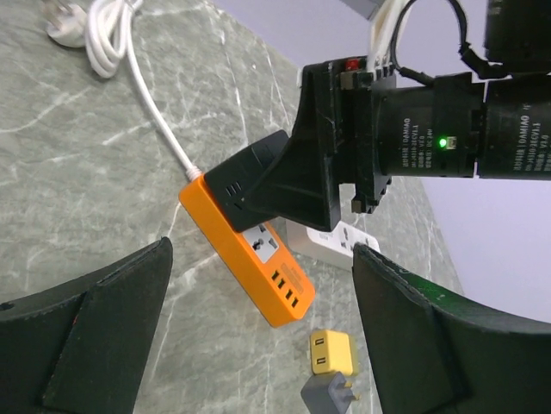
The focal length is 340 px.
- What's the depth to the grey plug at (331, 398)?
- I'd say 290 millimetres.
- Distance of the white power strip at (344, 244) from the lens?
- 418 millimetres from the camera.
- What depth does the camera see pixel (467, 385) at?
- Approximately 63 millimetres.
- Measure how far the grey plug at (331, 398) and the white power strip at (344, 244) are from each other.
- About 180 millimetres, straight-line.
